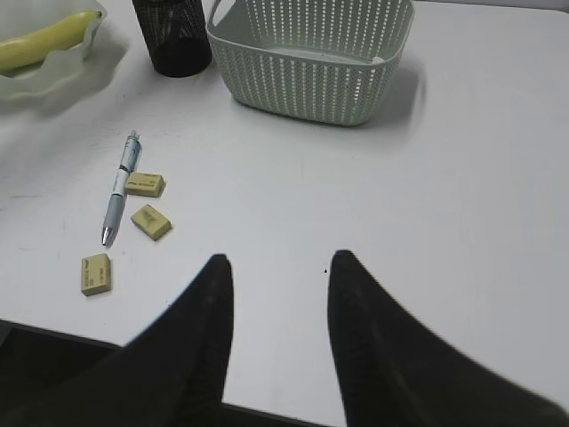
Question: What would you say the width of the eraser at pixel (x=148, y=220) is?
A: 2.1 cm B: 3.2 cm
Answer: A

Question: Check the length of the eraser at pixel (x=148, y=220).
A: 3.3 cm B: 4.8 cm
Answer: A

